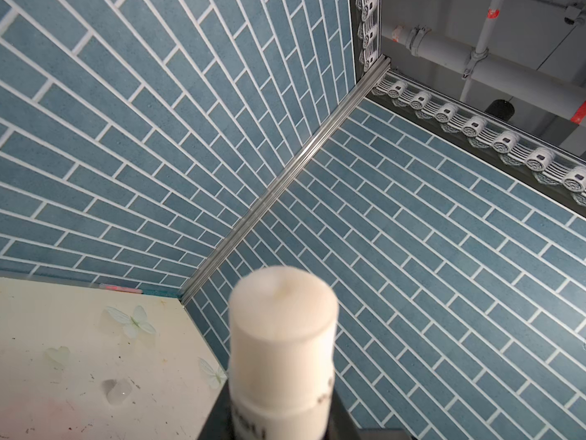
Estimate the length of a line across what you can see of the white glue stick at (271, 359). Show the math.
Physical size ≈ 2.2 cm
Opposite edges: (230, 359), (332, 359)
Size in pixels = 332 - 230 = 102 px
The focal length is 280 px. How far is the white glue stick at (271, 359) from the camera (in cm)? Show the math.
Depth = focal length × physical size / size in pixels = 280 × 2.2 / 102 = 6.0 cm
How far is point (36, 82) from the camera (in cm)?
37.0
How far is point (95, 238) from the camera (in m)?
0.569
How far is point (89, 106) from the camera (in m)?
0.425
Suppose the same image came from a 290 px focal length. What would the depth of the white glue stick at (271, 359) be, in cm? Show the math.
Depth = focal length × physical size / size in pixels = 290 × 2.2 / 102 = 6.3 cm
